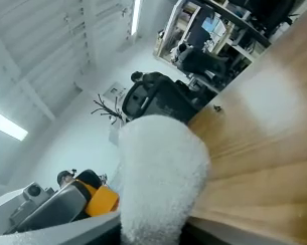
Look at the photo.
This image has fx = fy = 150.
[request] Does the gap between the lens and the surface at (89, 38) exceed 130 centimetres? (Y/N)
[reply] Y.
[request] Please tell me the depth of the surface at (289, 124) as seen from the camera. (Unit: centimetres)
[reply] 15.9 centimetres.
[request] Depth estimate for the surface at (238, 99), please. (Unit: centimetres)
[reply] 37.0 centimetres.
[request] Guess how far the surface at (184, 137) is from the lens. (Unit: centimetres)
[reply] 7.9 centimetres.
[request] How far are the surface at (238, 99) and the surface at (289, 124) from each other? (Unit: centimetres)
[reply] 22.5 centimetres.
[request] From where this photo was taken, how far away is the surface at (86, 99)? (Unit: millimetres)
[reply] 3171 millimetres.
